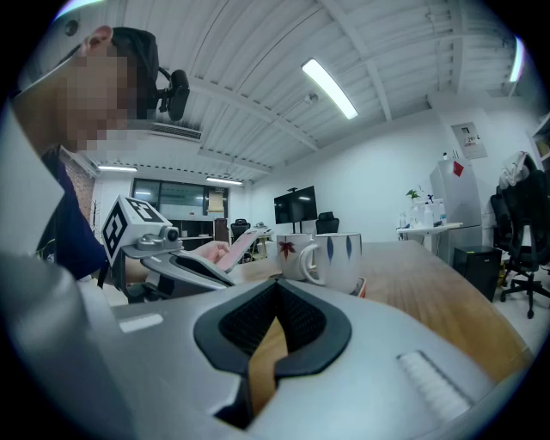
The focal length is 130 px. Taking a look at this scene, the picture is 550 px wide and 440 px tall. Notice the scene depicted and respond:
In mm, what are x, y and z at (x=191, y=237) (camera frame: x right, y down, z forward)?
(-1290, 325, 1704)

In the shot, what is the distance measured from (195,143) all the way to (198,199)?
109.01 inches

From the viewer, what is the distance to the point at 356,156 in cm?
235.8

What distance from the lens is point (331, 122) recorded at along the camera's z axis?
90.33 inches

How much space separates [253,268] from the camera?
0.382 m

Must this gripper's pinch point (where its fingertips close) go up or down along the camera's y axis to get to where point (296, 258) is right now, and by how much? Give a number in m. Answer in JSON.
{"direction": "down", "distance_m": 0.028}

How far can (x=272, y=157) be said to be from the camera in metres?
3.754

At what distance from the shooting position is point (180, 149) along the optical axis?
2.293m

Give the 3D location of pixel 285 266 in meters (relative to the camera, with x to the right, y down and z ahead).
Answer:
(0.016, 0.103, 0.249)

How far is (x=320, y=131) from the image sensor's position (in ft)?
8.587

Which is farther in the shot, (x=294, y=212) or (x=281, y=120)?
(x=294, y=212)

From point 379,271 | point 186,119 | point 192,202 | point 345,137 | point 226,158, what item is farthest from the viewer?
point 192,202

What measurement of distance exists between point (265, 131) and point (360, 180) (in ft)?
7.515

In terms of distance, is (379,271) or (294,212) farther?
(294,212)

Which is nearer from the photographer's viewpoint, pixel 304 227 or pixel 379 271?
pixel 379 271

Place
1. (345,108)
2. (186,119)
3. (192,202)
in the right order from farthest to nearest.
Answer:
(192,202) > (186,119) > (345,108)

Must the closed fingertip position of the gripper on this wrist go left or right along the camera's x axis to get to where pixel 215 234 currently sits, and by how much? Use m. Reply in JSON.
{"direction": "left", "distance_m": 0.980}

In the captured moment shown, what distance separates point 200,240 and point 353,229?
2884 mm

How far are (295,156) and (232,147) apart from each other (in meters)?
1.804

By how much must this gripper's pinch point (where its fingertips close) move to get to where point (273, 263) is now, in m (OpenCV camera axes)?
(-0.007, 0.115, 0.334)

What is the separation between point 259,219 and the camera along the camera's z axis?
466.2cm

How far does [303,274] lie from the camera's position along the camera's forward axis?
0.586 ft

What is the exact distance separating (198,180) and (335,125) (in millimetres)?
4805

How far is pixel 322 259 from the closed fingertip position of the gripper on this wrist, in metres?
0.109

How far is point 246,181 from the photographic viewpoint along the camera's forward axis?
16.939ft

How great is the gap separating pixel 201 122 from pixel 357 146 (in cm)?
328.6

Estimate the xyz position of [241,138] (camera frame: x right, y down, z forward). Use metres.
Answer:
(-0.871, -1.878, 2.816)
